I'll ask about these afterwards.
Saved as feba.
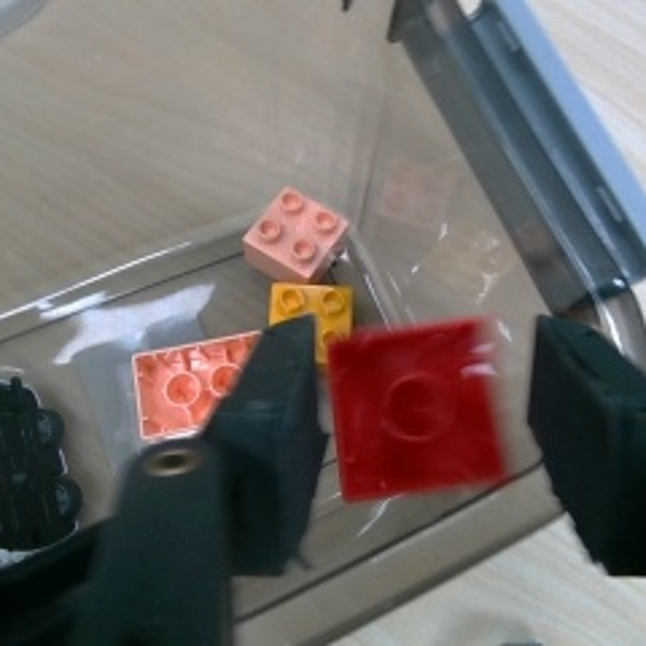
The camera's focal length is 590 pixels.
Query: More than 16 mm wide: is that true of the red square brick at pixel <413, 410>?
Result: Yep
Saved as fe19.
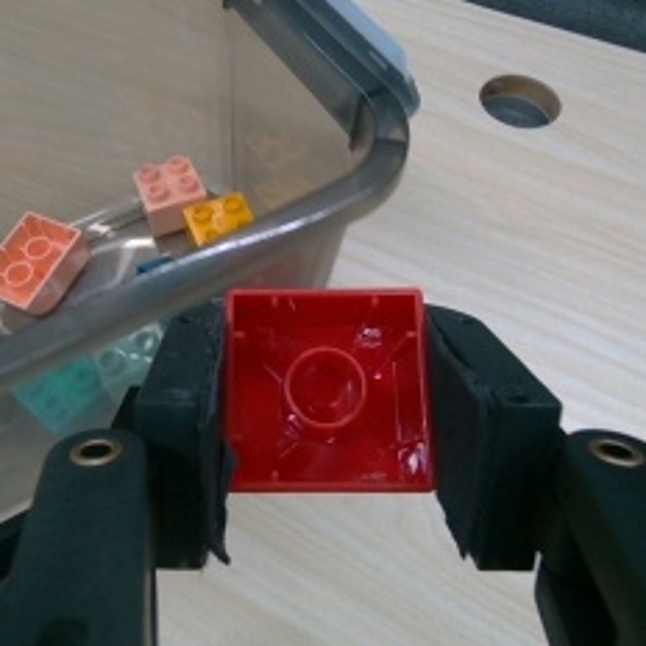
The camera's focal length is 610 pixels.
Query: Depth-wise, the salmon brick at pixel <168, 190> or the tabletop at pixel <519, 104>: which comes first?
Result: salmon brick
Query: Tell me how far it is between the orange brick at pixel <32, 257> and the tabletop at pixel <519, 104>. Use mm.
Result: 314
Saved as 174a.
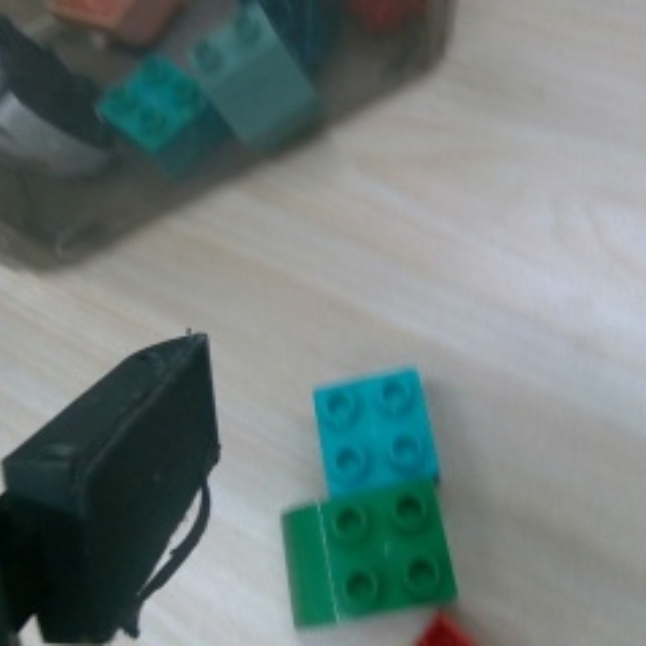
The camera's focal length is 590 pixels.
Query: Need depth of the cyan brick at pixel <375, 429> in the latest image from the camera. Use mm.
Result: 166
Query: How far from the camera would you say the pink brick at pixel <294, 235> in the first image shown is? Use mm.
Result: 238
